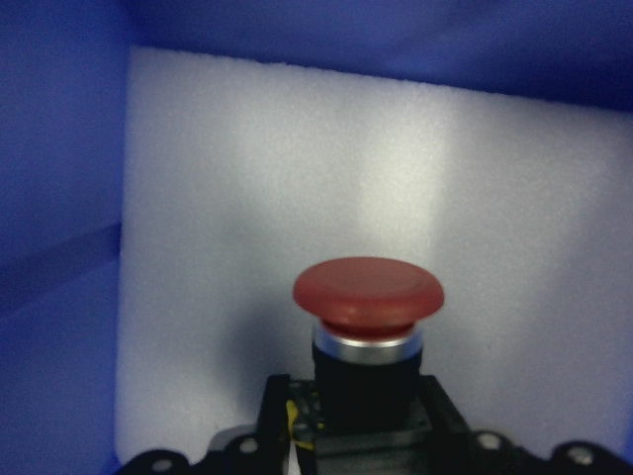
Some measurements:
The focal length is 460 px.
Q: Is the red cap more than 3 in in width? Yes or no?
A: No
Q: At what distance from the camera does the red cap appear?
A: Roughly 5 in
